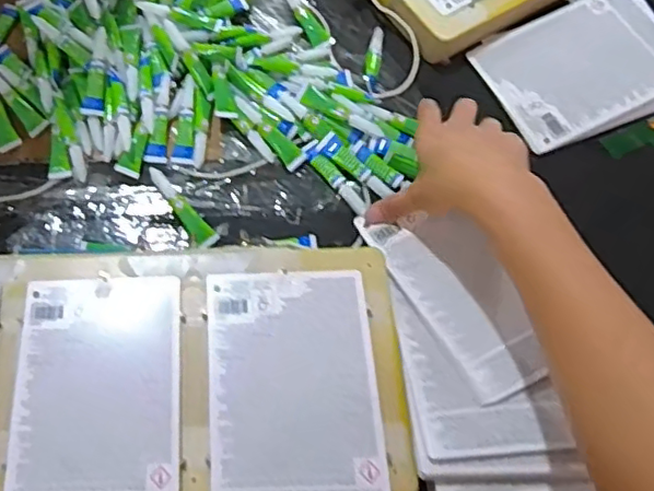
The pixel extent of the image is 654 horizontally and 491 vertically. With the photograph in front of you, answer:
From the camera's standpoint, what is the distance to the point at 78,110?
506 mm

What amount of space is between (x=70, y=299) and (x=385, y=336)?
23.1 cm

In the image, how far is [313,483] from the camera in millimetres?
430

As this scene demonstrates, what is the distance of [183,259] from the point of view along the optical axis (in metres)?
0.466

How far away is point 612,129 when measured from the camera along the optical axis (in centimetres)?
58.6

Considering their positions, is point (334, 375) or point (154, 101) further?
point (154, 101)

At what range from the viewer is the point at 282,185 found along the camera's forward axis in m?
0.537

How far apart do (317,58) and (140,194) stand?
209 mm

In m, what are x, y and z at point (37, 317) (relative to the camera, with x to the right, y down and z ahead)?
(-0.210, 0.054, 0.435)

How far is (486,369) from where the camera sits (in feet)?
1.502

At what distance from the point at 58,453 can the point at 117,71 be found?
309 millimetres

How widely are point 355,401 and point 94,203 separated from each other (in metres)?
0.262

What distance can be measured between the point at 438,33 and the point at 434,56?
1.24 inches

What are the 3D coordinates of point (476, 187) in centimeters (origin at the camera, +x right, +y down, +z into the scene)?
(9.4, -3.9, 42.2)

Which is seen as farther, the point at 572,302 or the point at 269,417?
the point at 269,417

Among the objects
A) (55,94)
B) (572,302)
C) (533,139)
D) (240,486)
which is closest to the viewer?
(572,302)

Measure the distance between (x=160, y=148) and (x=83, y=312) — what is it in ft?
0.516

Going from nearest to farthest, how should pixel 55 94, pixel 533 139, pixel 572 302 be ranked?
pixel 572 302 < pixel 55 94 < pixel 533 139

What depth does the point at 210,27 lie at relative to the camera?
0.551 meters

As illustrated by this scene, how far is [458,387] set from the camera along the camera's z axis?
45.5 centimetres

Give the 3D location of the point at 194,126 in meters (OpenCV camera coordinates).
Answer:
(-0.116, -0.104, 0.527)

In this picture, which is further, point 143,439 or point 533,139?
point 533,139

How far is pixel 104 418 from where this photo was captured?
42.7 cm
